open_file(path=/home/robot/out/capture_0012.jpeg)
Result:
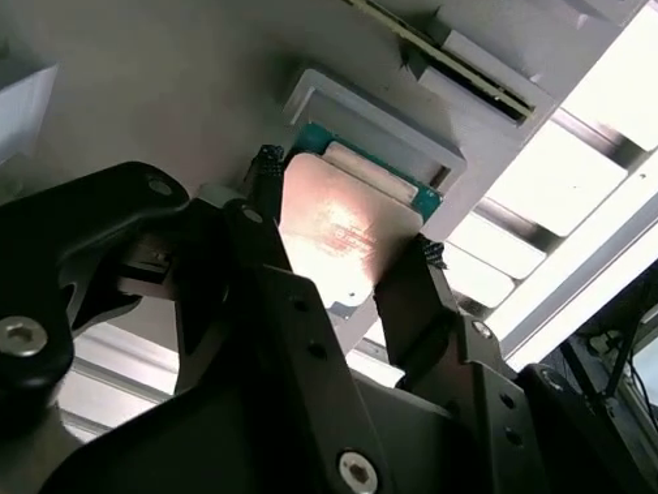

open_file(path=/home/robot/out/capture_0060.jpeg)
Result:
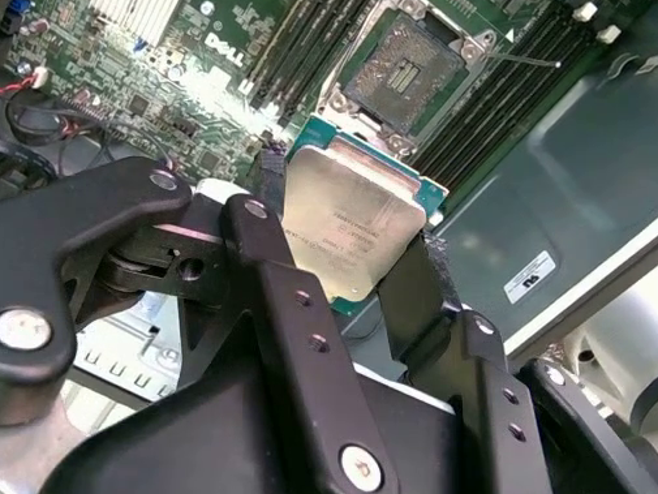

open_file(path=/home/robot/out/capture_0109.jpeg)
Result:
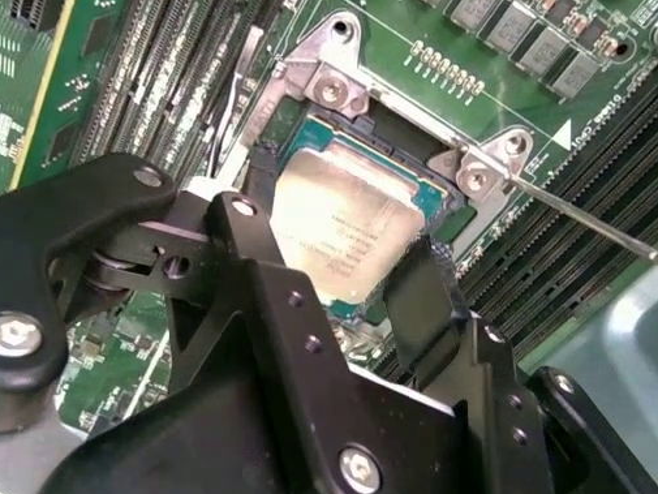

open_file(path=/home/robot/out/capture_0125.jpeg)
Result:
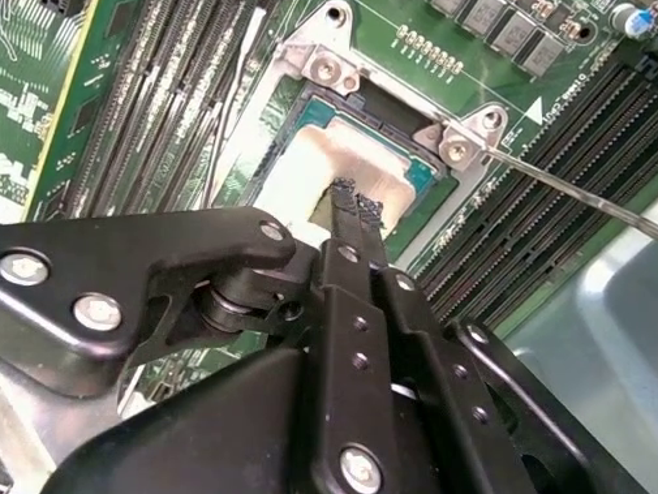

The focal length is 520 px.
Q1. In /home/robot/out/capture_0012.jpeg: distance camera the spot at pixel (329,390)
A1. 0.07 m

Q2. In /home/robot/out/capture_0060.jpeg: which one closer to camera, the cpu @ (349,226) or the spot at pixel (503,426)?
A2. the spot at pixel (503,426)

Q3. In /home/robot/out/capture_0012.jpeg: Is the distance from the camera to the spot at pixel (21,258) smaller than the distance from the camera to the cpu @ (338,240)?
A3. yes

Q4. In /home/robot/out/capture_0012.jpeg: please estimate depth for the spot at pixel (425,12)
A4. 0.15 m

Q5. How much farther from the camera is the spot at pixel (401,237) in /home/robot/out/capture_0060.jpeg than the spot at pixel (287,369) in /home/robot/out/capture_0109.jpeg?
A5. 0.08 m

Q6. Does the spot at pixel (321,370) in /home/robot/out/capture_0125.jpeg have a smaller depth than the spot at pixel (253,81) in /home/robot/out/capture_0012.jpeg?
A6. yes

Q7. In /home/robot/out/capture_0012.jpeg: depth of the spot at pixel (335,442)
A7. 0.06 m

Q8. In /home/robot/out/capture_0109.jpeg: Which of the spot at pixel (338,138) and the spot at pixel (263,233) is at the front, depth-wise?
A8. the spot at pixel (263,233)

